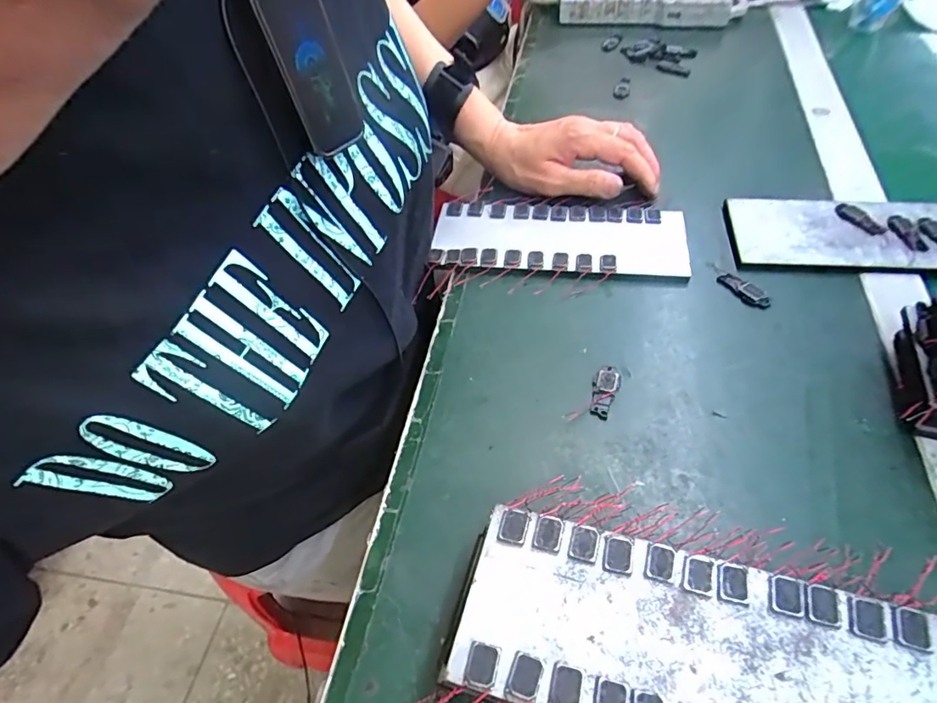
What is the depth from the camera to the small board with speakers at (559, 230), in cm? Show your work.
Edges: (435, 228), (687, 241)
True span across the line of sight ≈ 20.3 cm
Span in pixels = √((687 − 435)² + (241 − 228)²) = 252 px
Focal length ≈ 520 px
Distance from the camera = focal length × true span ÷ span in pixels = 520 × 20.3 ÷ 252 = 41.9 cm
